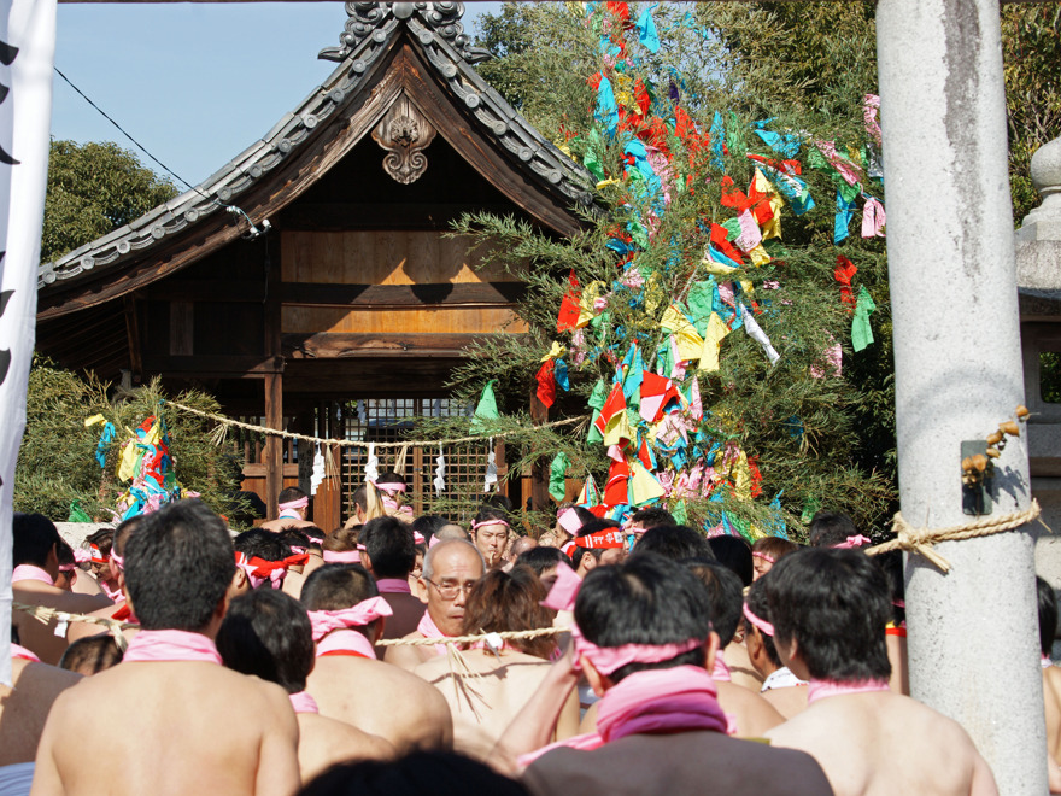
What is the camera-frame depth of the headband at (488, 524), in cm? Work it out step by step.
Edge pixels: (472, 526), (509, 524)
Actual size parallel to the image plane ~ 15.2 cm
Apparent size = sqrt((509 - 472)**2 + (526 - 524)**2) = 37 px
Focal length ~ 2390 px
Depth = focal length * actual size / apparent size = 2390 * 15.2 / 37 = 981.8 cm
